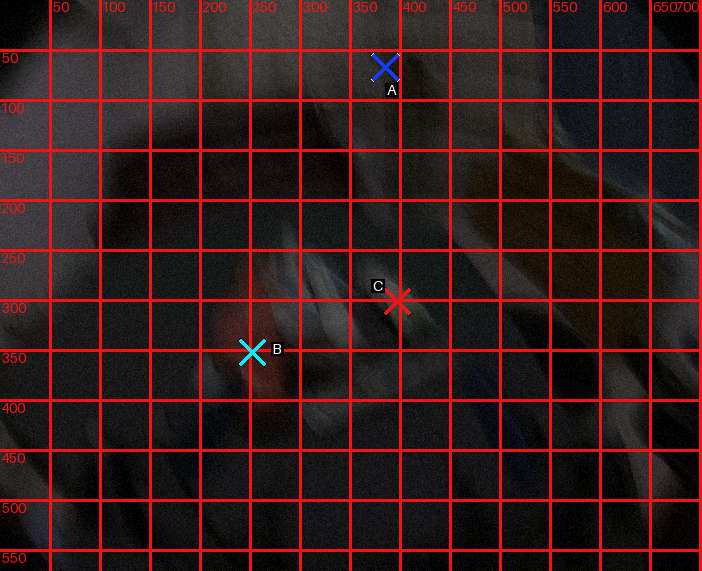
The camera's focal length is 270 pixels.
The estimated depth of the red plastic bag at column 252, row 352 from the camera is 15 centimeters.
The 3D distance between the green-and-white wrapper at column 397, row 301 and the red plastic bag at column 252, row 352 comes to 11 centimeters.
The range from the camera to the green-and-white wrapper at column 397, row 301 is 21 centimeters.
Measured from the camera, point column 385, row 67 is 133 centimeters away.
